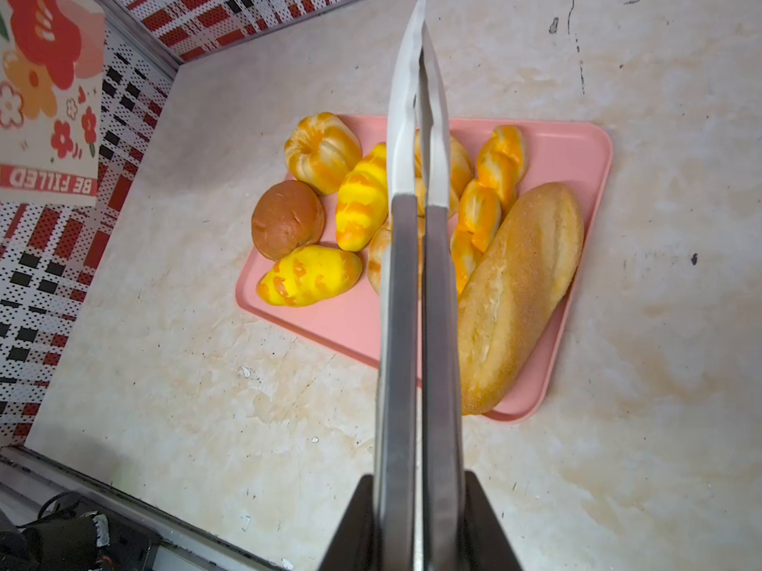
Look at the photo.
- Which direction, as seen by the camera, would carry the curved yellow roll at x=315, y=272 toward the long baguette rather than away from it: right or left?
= right
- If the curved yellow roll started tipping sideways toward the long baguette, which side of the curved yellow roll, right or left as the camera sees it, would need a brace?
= right
